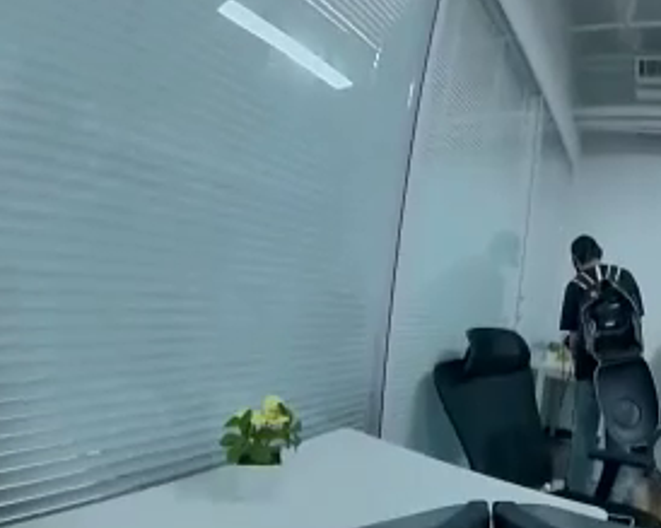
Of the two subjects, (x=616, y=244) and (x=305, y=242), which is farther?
(x=616, y=244)

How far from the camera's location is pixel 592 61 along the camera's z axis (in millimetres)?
2123

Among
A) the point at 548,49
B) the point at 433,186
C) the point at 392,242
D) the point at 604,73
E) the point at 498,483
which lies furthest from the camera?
the point at 604,73

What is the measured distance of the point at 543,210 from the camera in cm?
186.6

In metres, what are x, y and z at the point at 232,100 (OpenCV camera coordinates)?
(-0.165, -0.258, 0.607)

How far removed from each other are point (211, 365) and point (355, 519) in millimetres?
325

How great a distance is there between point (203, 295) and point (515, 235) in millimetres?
1391

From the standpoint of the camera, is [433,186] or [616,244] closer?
[433,186]

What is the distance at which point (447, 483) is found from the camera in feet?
1.759

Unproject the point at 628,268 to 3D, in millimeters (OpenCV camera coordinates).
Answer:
(2152, -45, 2082)

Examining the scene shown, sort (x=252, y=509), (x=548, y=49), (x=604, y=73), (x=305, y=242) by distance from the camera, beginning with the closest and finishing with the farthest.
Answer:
(x=252, y=509), (x=305, y=242), (x=548, y=49), (x=604, y=73)

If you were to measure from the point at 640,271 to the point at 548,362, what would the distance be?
1.061 meters

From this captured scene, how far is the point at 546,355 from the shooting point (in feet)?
6.939

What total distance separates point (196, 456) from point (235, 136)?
0.506 m

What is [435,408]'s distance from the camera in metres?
1.082

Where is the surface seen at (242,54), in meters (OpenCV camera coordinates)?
(-0.160, -0.338, 0.607)

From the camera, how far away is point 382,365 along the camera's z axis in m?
0.898

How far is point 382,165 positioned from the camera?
87.0 cm

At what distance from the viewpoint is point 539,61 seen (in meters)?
1.571

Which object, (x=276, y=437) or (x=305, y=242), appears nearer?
(x=276, y=437)

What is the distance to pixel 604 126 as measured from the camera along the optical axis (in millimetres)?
2184

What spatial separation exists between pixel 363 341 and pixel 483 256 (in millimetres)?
703

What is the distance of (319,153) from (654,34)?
8.964 feet
